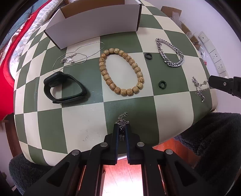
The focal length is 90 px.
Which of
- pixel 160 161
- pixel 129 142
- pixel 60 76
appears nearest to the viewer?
pixel 160 161

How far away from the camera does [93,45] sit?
14.4 cm

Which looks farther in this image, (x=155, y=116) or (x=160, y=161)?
(x=155, y=116)

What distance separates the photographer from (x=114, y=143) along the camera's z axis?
0.08 metres

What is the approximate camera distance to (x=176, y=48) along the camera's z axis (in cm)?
13.8

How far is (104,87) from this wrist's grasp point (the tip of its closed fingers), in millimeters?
61

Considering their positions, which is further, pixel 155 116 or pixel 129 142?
pixel 155 116

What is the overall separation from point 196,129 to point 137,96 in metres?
0.25

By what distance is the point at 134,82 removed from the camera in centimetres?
13.2

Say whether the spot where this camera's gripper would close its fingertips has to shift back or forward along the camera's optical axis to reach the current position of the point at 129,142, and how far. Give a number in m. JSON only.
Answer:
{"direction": "back", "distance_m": 0.051}

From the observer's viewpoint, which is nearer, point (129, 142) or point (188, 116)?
point (129, 142)

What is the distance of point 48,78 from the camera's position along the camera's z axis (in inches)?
4.04

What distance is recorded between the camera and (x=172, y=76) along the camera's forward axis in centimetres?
13.4

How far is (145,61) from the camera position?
13.7 centimetres

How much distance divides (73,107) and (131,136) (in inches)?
3.81

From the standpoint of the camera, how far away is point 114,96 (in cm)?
13.0

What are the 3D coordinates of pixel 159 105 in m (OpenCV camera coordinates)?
(0.057, 0.005, 0.127)

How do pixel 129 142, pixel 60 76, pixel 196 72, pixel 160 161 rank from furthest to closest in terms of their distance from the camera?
pixel 196 72
pixel 60 76
pixel 129 142
pixel 160 161

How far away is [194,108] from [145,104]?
0.10m

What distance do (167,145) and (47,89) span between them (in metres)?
0.67

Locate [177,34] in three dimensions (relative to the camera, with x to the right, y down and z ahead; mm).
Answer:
(138, -166, 149)

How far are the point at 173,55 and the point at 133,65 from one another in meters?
0.09

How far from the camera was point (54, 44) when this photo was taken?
0.403 ft

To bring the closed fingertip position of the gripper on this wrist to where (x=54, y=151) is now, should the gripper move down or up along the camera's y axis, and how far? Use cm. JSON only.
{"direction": "down", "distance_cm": 5.6}

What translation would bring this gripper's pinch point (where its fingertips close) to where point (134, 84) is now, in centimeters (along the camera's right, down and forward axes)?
(2.0, -6.1, 0.2)

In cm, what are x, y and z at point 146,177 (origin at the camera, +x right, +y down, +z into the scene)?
(1.5, 4.5, 4.0)

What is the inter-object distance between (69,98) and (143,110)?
105 mm
